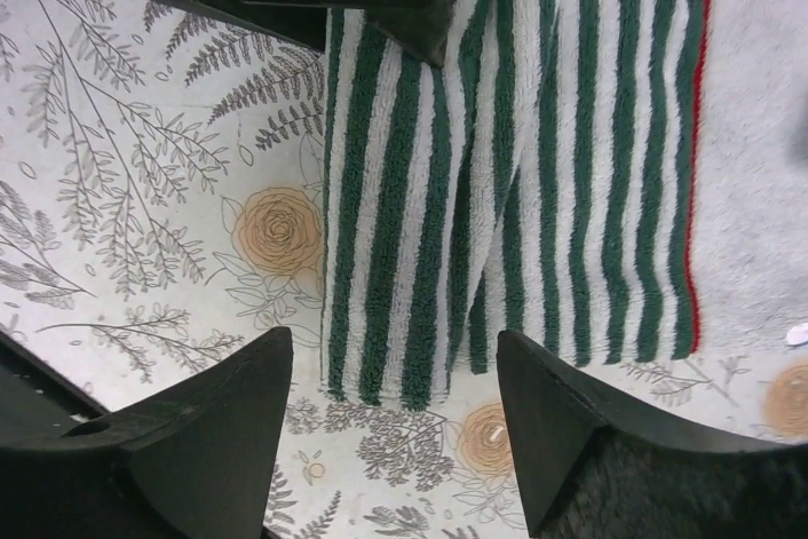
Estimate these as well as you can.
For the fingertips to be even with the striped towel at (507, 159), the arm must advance 7.8 cm.
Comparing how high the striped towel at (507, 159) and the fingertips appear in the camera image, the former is higher.
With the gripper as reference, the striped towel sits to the right.
